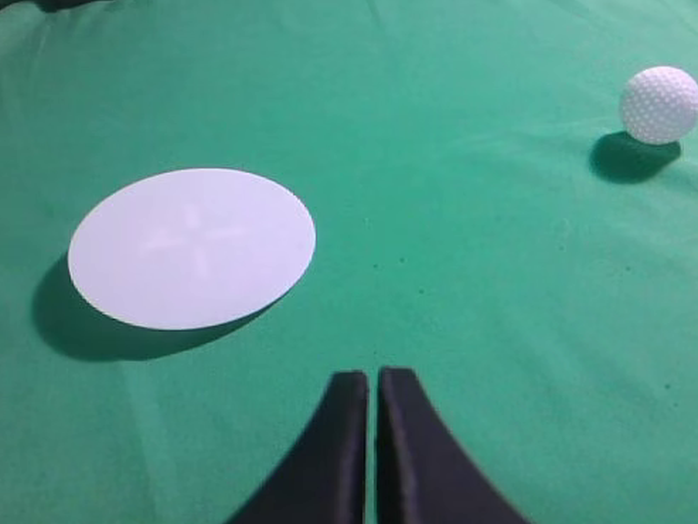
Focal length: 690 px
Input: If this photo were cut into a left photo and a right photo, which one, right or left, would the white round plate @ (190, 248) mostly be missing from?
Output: right
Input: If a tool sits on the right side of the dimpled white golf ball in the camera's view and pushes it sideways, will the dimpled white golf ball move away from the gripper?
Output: no
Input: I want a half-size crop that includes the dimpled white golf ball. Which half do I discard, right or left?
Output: left
